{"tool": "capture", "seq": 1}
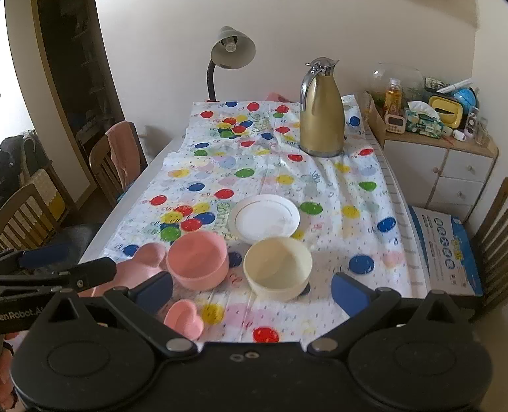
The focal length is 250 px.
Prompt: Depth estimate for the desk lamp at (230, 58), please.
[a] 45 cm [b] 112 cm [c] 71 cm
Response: c

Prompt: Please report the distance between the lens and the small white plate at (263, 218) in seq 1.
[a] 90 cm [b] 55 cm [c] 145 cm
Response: b

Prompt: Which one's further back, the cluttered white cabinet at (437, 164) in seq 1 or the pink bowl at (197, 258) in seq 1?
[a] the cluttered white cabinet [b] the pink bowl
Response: a

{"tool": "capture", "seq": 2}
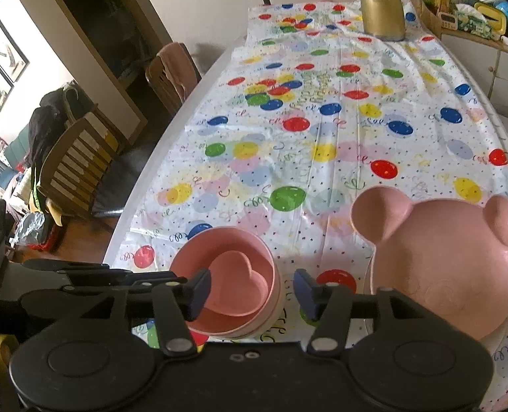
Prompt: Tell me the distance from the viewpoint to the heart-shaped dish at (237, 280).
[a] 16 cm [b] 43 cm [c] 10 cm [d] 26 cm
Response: d

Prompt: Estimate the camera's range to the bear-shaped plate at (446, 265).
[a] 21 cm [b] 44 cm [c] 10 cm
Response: a

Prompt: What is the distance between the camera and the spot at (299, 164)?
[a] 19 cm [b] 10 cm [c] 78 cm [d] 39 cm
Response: d

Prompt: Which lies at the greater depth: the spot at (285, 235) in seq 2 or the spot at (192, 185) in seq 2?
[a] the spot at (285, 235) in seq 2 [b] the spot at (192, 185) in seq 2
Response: b

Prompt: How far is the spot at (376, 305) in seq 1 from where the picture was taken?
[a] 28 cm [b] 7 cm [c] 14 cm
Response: b

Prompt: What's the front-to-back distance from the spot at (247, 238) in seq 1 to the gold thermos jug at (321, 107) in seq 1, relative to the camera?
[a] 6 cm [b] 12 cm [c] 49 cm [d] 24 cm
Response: b

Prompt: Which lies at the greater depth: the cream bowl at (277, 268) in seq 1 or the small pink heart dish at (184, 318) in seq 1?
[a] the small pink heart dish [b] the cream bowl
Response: b

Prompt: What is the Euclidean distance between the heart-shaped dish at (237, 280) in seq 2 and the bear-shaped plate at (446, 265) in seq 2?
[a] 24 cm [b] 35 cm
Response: a

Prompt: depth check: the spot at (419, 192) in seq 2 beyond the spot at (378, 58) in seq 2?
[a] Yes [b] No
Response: b

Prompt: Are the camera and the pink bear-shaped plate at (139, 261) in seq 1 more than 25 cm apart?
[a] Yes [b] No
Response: a

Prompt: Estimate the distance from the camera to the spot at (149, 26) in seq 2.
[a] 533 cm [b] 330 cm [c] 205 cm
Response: c

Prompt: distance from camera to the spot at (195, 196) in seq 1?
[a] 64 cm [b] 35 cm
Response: a

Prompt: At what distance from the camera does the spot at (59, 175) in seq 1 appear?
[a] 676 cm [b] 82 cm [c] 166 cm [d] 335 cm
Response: c

